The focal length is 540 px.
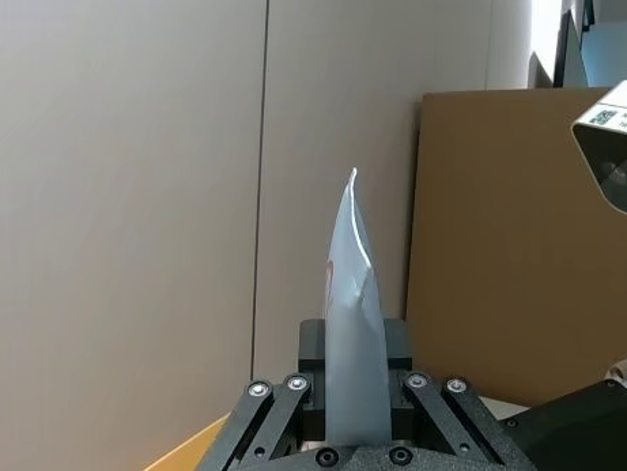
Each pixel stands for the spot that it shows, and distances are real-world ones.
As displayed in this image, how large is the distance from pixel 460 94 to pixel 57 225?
0.713 meters

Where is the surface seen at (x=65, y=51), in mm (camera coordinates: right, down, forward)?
(-166, -123, 363)

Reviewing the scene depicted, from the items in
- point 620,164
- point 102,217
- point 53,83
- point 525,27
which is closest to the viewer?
point 620,164

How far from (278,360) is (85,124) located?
36.6 centimetres

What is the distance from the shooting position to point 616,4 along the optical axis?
4.307 m

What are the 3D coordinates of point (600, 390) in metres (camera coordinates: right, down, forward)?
(0.120, 0.065, 0.218)

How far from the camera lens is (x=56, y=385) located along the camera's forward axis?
15.14 inches

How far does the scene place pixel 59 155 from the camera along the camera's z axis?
367 mm

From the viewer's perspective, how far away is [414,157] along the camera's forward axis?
97.3cm

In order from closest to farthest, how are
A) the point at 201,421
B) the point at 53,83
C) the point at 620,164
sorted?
the point at 620,164, the point at 53,83, the point at 201,421

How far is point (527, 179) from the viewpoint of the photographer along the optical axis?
0.839 meters

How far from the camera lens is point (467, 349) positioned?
2.959 feet

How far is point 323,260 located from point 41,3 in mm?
451

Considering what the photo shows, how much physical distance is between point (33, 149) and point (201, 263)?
0.626ft

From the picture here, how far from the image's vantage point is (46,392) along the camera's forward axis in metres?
0.379

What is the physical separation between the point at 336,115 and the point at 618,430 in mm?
561

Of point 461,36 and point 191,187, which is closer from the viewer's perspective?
point 191,187

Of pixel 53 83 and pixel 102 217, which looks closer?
pixel 53 83

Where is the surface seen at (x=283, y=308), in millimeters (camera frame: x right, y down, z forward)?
(-35, 87, 640)

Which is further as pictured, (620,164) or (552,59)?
(552,59)

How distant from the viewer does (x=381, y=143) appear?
0.835 meters

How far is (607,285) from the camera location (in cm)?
77.6

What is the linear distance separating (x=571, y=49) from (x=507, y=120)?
96.20 inches
